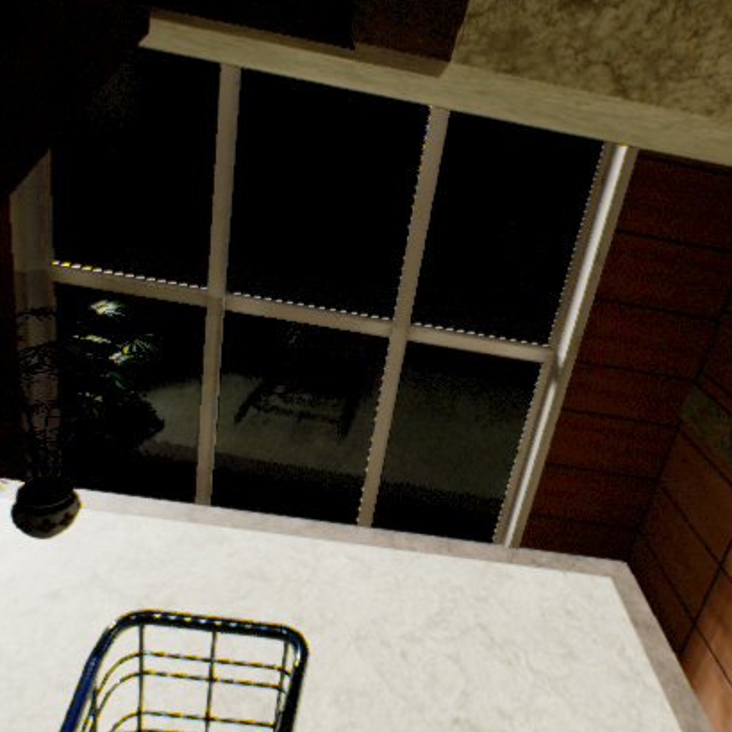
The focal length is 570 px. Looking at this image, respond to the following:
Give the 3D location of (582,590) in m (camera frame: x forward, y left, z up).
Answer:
(4.50, -1.76, -1.79)

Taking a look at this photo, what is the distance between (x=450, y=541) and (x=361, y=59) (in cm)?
399

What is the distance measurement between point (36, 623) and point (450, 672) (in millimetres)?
2541

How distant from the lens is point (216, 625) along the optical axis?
263 centimetres

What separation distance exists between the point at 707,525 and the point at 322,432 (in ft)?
9.67

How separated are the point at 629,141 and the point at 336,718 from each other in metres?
3.66

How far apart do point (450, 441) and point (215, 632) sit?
2.55m

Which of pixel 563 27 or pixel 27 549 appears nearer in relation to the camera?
pixel 563 27

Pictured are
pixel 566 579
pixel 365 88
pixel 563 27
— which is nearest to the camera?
pixel 563 27

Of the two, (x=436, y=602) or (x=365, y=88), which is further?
(x=436, y=602)

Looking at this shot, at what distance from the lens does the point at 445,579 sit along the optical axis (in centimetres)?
443

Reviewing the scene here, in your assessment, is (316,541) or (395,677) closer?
(395,677)

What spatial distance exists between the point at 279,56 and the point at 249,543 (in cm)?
349

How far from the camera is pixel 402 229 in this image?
4083 millimetres

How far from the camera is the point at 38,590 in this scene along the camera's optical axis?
3.92m

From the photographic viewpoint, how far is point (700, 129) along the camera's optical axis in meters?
1.74

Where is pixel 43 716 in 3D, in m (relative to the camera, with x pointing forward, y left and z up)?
(3.19, 1.64, -1.80)

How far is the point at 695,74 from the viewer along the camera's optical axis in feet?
4.25

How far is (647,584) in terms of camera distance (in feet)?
14.7

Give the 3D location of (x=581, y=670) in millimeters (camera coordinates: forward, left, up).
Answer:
(3793, -1466, -2046)

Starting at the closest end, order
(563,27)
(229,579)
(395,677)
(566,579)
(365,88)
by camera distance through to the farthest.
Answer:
(563,27)
(365,88)
(395,677)
(229,579)
(566,579)

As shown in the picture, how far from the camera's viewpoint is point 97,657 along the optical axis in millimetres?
2420

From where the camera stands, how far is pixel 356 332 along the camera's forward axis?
4.41 m
